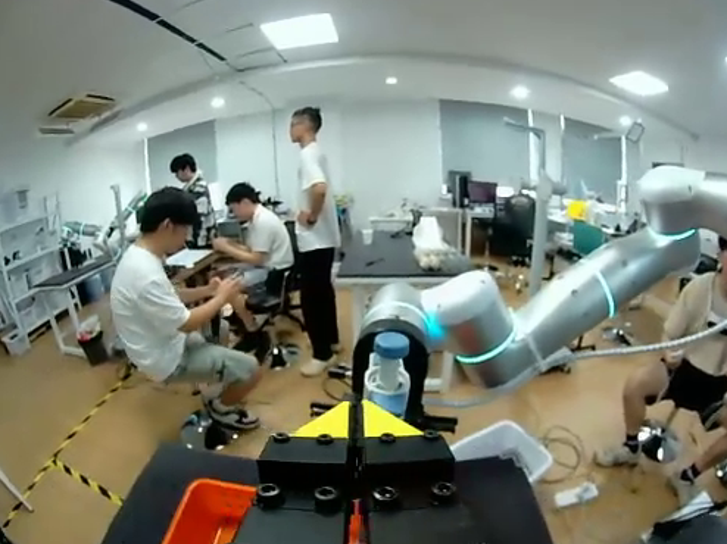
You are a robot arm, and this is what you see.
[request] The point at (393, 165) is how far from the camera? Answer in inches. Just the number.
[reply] 185.4
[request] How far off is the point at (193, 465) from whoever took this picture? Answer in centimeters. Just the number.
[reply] 42.7
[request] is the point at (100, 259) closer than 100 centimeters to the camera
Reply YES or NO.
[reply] NO
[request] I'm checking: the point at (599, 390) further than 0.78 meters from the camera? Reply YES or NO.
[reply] YES
